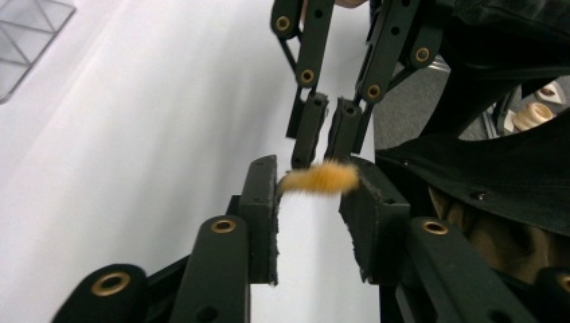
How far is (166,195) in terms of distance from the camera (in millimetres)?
215

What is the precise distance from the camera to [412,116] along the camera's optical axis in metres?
1.250

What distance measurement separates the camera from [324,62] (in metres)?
0.311

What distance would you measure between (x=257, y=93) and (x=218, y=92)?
0.118 ft

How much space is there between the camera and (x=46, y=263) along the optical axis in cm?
18.2

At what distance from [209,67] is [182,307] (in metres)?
0.263

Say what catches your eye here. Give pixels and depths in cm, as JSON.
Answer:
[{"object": "tuft", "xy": [321, 179], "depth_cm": 10.3}]

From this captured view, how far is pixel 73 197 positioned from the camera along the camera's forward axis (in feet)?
0.667

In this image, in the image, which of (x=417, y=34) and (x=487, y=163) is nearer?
(x=417, y=34)

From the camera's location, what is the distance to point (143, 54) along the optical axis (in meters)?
0.274

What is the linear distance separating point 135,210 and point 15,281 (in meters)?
0.075

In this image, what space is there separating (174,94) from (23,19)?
15.3cm

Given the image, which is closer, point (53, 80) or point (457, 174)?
point (53, 80)

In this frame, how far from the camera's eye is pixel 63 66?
0.829ft

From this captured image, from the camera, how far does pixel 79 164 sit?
8.46 inches

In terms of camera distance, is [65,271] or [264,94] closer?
[65,271]

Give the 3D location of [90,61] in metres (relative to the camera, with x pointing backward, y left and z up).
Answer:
(-0.260, 0.174, 0.090)

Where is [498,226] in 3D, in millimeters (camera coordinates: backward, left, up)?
(-314, -234, -72)
